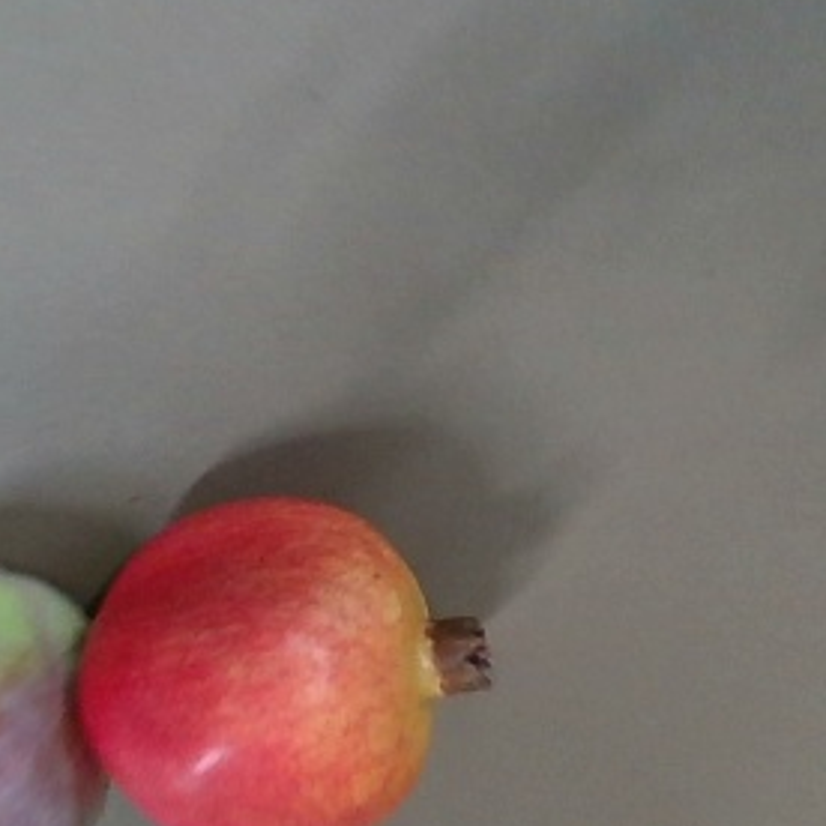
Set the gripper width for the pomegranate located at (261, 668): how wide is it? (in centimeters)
I'd estimate 7.5 centimeters.
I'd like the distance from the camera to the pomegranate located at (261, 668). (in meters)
About 0.215 meters from the camera.
